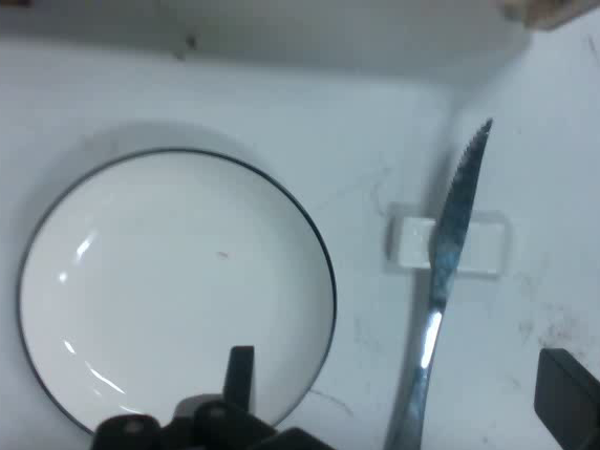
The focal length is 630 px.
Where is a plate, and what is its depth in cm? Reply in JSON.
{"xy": [176, 288], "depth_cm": 38.1}
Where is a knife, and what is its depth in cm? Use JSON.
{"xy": [438, 304], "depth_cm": 38.6}
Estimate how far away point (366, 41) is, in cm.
37.6
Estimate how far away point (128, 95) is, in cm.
37.3
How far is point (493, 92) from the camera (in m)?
0.38
